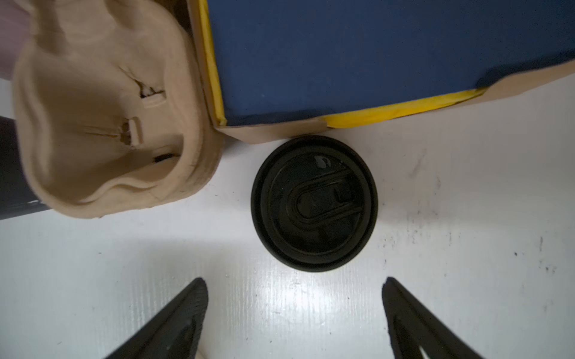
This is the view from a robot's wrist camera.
Operator: If I put my fingers on the left side of the brown cup carrier, from the camera's view, are they between the brown cup carrier and the black lid?
Robot: no
Operator: Would the brown cup carrier be on the right or left hand side of a person looking over the camera's shoulder?
Robot: left
